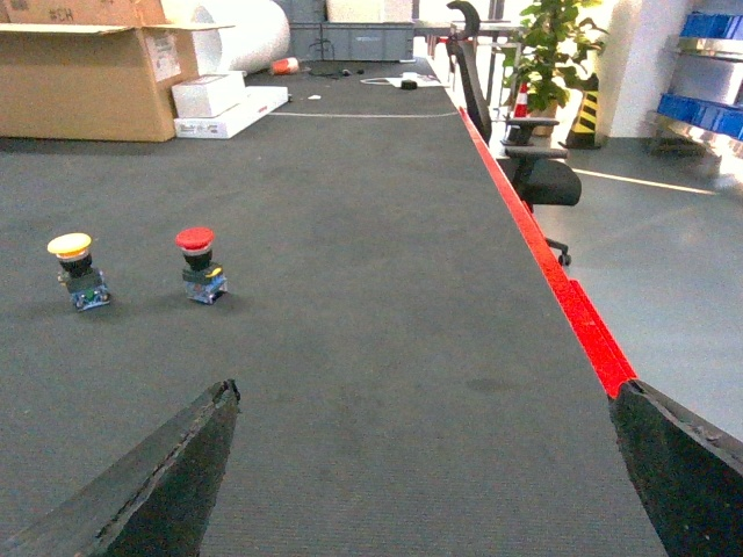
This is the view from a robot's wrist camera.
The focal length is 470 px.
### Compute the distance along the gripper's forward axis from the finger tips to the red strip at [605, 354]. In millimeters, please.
292mm in the pointing direction.

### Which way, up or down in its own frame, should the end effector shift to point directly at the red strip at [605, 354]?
Go down.

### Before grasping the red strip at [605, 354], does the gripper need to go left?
no

